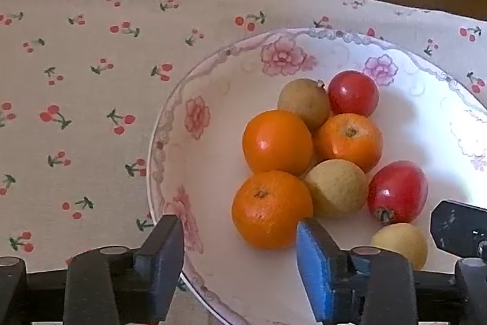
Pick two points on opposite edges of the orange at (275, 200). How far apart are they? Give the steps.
True size: about 3.3 cm
Endpoints: (248, 241), (293, 176)
Size in the image = sqrt((293 - 248)^2 + (241 - 176)^2) = 79 px
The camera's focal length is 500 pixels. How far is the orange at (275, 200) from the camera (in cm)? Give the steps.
Depth = focal length * true size / size in the image = 500 * 3.3 / 79 = 20.9 cm
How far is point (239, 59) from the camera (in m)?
0.260
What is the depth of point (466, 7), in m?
0.797
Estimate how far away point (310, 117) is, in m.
0.246
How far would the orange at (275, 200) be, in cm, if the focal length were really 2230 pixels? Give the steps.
Depth = focal length * true size / size in the image = 2230 * 3.3 / 79 = 93.2 cm
